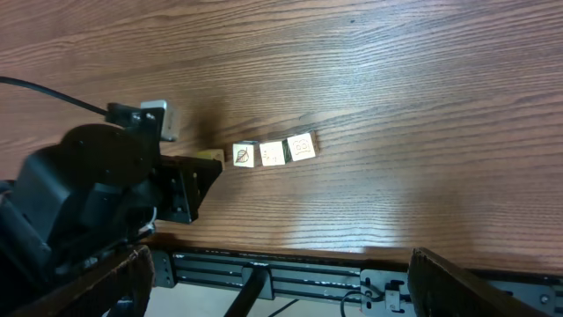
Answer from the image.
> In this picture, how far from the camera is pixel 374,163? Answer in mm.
Around 358 mm.
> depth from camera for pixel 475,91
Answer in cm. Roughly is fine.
It's 31 cm away.
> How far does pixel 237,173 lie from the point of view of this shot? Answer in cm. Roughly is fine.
About 42 cm from the camera.
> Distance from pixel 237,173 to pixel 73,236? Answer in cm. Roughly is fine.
I'd say 24 cm.
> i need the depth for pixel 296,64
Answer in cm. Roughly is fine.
It's roughly 36 cm from the lens.
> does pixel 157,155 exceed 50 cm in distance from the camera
no
